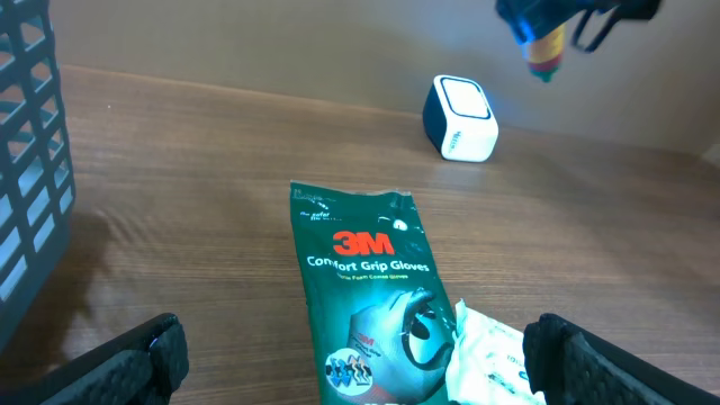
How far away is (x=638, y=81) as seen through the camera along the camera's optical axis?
0.711 metres

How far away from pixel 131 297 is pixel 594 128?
2.836ft

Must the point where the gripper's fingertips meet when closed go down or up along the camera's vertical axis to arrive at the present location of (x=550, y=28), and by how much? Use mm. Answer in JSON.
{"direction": "up", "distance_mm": 206}

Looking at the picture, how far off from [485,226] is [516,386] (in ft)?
0.728

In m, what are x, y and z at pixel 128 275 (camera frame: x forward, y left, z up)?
(0.279, 0.179, -0.055)

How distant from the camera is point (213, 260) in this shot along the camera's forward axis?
1.015 ft

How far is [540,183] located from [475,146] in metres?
0.123

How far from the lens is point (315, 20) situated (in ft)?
1.768

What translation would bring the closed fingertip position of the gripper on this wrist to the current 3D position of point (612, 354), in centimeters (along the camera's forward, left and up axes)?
(-2.5, -5.0, 0.4)

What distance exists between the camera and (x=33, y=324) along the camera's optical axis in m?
0.236

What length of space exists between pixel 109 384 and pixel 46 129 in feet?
0.730

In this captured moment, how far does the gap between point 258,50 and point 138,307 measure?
0.421 metres

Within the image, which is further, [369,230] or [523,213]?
[523,213]

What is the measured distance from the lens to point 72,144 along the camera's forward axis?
15.04 inches

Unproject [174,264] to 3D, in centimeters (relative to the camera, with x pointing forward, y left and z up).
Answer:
(29.6, 15.2, -5.0)

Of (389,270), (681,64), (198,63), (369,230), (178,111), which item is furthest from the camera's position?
(681,64)

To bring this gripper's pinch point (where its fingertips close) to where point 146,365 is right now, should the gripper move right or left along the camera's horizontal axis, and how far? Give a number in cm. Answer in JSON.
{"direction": "left", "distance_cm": 4.6}

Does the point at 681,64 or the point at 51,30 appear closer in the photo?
the point at 51,30

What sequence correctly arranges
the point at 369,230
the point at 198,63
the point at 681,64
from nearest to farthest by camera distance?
the point at 369,230 → the point at 198,63 → the point at 681,64

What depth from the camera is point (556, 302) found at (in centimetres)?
36.6

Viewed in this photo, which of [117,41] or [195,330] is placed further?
[117,41]

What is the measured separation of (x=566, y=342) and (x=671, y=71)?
0.891 metres

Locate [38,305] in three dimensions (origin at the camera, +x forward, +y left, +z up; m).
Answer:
(0.246, 0.219, -0.069)

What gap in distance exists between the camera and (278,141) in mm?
481

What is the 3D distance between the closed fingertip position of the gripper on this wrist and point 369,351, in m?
0.168

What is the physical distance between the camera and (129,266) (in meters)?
0.286

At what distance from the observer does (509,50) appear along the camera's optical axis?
0.622 m
